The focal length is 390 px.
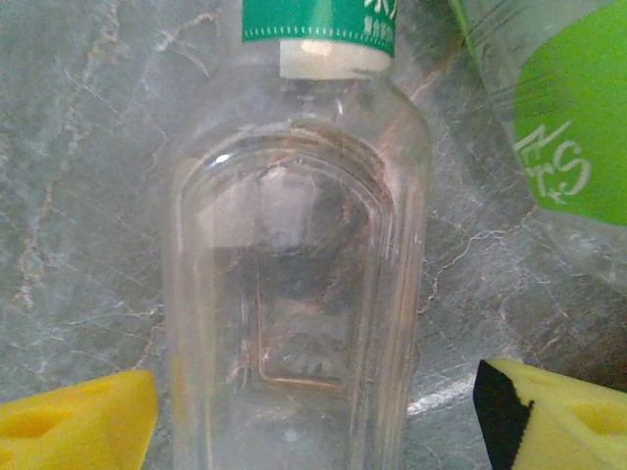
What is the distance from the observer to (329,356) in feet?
0.462

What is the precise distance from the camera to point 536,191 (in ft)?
0.340

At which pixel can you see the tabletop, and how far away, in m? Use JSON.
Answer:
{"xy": [88, 196], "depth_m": 0.137}

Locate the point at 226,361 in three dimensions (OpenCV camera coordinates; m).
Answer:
(-0.031, 0.048, 0.146)

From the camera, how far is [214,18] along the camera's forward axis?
4.70 inches

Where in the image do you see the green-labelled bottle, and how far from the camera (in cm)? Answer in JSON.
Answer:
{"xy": [558, 127], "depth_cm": 8.0}

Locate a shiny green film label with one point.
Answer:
(318, 20)

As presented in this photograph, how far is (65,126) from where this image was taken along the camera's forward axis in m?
0.132

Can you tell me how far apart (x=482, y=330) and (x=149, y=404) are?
0.351 feet

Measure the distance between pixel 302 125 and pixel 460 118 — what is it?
4.9 cm

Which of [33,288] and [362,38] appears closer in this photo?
[362,38]

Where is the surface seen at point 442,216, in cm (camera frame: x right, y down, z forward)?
(4.4, -0.6, 12.6)

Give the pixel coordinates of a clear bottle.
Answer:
(294,245)

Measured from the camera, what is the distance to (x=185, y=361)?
0.147 metres

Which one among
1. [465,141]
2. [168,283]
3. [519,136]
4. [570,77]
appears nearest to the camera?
[570,77]

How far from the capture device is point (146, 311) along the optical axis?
0.474 ft

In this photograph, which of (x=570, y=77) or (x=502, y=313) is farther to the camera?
(x=502, y=313)

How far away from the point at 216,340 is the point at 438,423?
0.291 ft

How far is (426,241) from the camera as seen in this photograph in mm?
128

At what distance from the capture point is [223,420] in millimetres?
152
